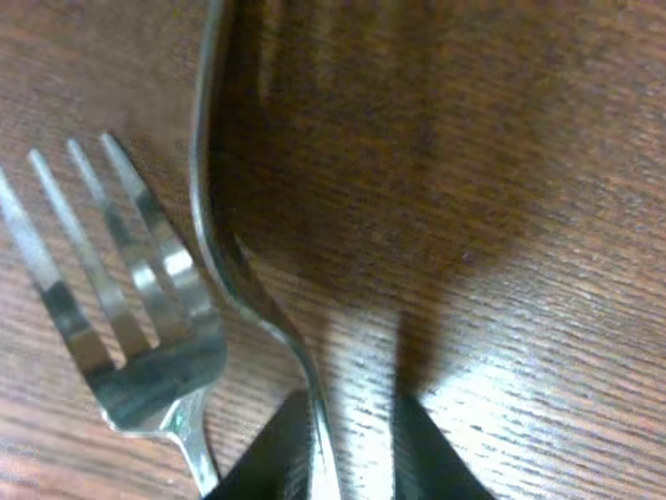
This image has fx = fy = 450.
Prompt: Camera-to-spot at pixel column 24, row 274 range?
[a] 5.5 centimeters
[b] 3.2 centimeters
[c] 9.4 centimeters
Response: [c] 9.4 centimeters

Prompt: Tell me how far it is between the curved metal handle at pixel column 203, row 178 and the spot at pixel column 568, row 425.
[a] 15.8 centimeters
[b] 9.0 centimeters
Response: [b] 9.0 centimeters

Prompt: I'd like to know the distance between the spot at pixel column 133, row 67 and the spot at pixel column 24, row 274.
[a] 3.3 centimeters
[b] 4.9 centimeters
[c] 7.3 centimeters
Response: [b] 4.9 centimeters

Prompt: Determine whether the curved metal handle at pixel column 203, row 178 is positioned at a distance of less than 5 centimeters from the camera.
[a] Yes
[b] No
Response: [b] No

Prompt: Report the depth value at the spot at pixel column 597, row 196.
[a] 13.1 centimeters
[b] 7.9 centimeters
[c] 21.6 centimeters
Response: [b] 7.9 centimeters

